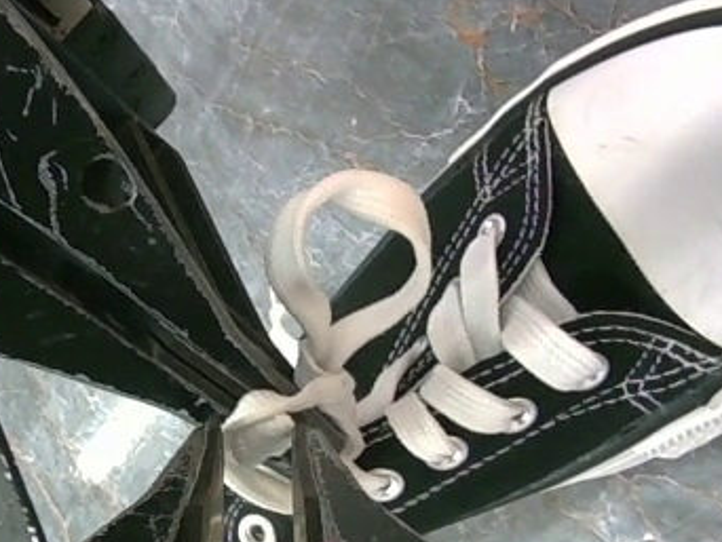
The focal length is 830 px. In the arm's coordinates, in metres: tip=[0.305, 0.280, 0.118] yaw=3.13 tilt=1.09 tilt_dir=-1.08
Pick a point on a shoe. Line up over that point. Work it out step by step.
Shoe: at (682, 216)
Where the gripper would land: (391, 430)
Offset right in the picture ≈ 0.057 m
Offset up in the picture ≈ 0.043 m
Picture right, in the arm's axes = (cos(yaw), sin(yaw)) = (cos(3.13), sin(3.13)) = (-1.000, 0.012)
Picture up, in the arm's axes = (-sin(yaw), cos(yaw)) = (-0.012, -1.000)
Move = offset right × picture right + offset up × picture up = 0.057 × (-1.000, 0.012) + 0.043 × (-0.012, -1.000) = (-0.058, -0.042) m
Goal = tip + move = (0.305, 0.280) + (-0.058, -0.042) = (0.247, 0.238) m
Length of the move = √((-0.058)² + (-0.042)²) = 0.072 m
Lined up already (within 0.02 m)? 0.072 ≥ 0.02, so no
